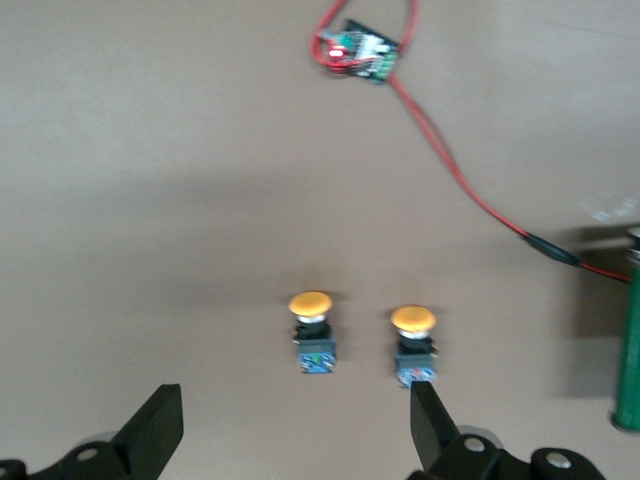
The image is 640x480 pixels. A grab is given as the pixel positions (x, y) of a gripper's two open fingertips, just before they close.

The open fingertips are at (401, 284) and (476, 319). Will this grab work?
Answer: No

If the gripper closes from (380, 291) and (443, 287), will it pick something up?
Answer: No

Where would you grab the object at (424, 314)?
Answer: [[384, 343], [444, 339]]

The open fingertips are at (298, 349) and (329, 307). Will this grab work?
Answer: No

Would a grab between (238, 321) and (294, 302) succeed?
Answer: No

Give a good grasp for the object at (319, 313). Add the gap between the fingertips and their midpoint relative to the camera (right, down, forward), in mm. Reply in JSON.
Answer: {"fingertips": [[285, 330], [342, 327]], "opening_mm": 59, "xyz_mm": [-10, 86, 395]}

